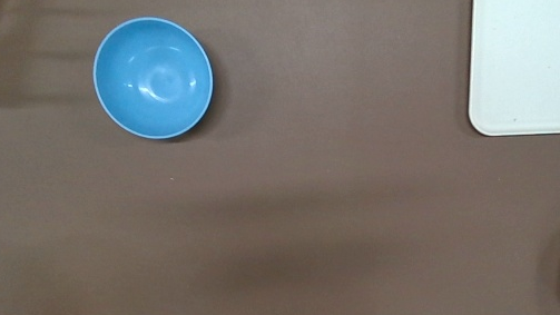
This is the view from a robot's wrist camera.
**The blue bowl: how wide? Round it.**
Maybe 5 inches.

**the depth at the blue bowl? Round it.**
Around 20 inches.

